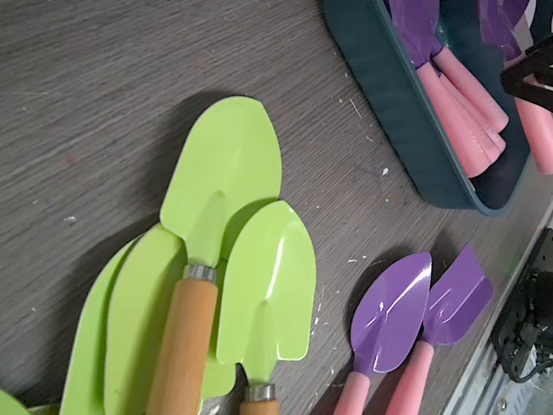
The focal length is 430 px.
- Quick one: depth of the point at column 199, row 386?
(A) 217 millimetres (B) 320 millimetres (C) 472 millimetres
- A
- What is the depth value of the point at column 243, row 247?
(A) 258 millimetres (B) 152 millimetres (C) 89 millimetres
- A
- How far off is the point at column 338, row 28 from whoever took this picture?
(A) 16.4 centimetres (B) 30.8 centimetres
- B
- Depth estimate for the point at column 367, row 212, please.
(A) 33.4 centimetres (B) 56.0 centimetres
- A
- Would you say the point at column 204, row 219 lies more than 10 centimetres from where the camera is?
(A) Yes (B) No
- A
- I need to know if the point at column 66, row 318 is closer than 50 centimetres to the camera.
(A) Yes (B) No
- A
